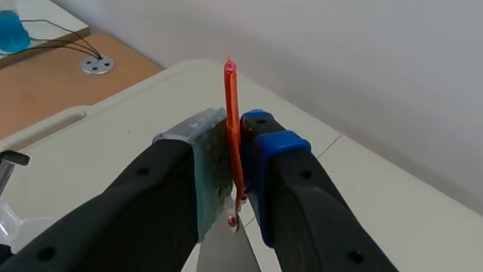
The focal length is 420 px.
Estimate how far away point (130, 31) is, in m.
1.007
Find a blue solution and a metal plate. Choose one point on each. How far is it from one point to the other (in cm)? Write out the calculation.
Blue solution: pixel (12, 38), depth ≈ 93.9 cm
Metal plate: pixel (92, 65), depth ≈ 96.3 cm
Gap in the image plane ≈ 18.6 cm
Depth gap = 96.3 − 93.9 = 2.4 cm
Distance = √(gap in the image plane² + depth gap²) = √(18.6² + 2.4²) = 18.8 cm
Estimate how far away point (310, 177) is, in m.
0.091
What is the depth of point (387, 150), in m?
0.715
